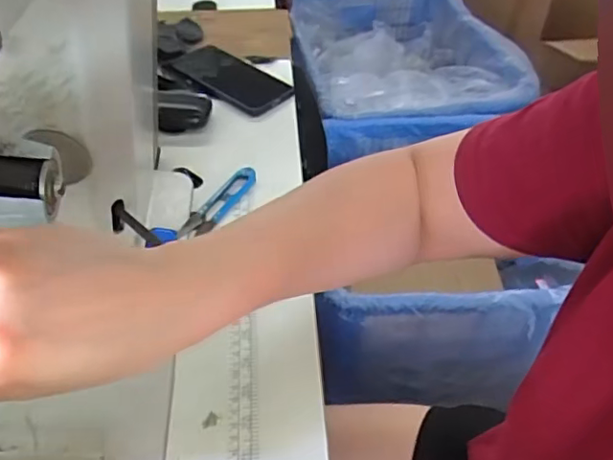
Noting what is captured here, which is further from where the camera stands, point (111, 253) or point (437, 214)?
point (437, 214)

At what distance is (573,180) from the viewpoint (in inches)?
12.05

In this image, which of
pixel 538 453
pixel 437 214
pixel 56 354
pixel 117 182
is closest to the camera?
pixel 56 354

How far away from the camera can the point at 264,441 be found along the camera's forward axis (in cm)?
40.3

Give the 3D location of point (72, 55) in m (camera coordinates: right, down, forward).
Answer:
(-0.138, -0.103, 0.328)

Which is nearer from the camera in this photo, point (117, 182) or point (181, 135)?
point (117, 182)

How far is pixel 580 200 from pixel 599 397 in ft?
0.345

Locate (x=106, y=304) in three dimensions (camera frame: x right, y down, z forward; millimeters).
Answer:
(-80, 30, 223)

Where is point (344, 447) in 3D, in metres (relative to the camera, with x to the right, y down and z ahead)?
(0.039, 0.225, 0.580)

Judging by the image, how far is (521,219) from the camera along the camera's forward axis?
32.7cm

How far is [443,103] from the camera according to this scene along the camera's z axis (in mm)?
1127

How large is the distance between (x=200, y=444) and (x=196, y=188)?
278 mm

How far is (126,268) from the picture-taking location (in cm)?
24.2

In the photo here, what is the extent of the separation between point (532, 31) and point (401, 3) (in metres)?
0.435

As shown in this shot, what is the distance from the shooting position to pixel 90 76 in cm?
34.4

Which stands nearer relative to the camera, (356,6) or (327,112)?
(327,112)

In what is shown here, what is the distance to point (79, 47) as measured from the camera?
0.326 m

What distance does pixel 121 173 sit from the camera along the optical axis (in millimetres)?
417

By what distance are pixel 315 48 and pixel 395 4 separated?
1.092 ft

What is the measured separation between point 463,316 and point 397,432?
19.4cm

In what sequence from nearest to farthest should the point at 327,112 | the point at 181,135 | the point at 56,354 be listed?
the point at 56,354, the point at 181,135, the point at 327,112

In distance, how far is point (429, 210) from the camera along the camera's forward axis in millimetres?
370

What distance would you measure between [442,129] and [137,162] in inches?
26.40
